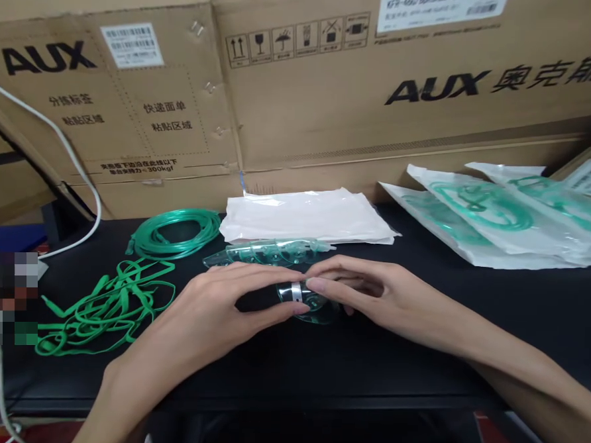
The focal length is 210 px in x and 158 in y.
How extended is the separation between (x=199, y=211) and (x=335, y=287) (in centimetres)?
30.5

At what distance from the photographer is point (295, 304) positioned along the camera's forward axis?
7.21 inches

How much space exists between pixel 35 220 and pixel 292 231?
52.9 cm

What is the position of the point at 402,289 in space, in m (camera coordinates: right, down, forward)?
(0.083, 0.072, 0.185)

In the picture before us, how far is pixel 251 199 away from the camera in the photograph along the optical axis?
1.374 feet

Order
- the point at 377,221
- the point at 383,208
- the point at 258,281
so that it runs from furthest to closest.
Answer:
the point at 383,208
the point at 377,221
the point at 258,281

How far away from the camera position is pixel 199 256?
31.9 centimetres

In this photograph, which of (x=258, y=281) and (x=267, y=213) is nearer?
(x=258, y=281)

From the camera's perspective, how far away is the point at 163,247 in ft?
1.018

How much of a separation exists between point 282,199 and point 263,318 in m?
0.308

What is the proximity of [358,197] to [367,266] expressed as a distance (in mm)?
269

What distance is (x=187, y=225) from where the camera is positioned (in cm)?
39.6

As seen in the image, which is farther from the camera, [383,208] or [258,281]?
[383,208]

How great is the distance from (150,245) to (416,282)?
35.7cm

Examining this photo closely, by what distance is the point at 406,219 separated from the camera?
435 mm

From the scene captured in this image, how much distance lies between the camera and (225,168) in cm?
38.6

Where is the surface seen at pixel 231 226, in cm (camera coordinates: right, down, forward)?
(-10.5, 1.1, 32.9)

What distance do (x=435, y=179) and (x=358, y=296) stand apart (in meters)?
0.389

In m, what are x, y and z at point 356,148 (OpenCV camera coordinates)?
(0.099, -0.166, 0.395)

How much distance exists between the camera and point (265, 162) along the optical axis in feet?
1.289

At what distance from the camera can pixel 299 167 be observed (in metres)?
0.414

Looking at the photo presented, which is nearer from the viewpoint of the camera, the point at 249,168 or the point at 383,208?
the point at 249,168

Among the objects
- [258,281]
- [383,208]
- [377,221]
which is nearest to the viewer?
[258,281]
